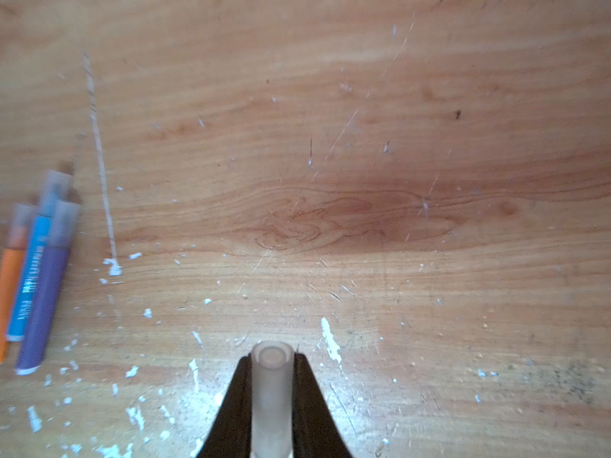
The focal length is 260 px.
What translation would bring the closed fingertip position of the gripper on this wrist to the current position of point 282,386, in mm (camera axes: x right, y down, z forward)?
(5, 3, -5)

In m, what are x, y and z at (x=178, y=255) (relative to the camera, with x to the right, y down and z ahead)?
(-0.098, 0.019, 0.186)

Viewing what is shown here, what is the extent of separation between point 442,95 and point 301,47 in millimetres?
101

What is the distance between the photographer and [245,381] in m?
0.077

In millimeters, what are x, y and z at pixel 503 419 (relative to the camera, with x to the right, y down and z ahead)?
(117, 107, 174)

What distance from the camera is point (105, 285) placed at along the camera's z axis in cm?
18.9

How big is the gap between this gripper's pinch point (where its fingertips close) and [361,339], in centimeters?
9.9

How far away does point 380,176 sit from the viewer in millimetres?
180

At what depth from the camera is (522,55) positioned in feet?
0.581

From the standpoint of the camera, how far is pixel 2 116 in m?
0.196

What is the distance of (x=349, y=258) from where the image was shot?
180 millimetres

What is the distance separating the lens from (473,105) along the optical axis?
0.584ft

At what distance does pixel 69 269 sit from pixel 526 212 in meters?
0.332

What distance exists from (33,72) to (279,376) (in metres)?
0.312

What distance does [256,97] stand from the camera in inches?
7.28

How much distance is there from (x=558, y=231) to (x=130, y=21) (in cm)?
33.7

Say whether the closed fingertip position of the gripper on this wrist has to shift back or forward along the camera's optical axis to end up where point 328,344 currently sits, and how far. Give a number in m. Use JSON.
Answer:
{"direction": "forward", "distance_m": 0.085}

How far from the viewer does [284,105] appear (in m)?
0.184

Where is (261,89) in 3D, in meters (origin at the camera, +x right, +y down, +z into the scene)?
(-0.034, -0.097, 0.185)

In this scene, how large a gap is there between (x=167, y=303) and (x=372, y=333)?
14.9 centimetres

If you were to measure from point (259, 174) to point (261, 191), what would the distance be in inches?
0.47

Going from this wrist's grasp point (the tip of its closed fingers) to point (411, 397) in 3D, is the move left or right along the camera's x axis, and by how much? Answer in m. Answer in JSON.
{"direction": "right", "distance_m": 0.079}
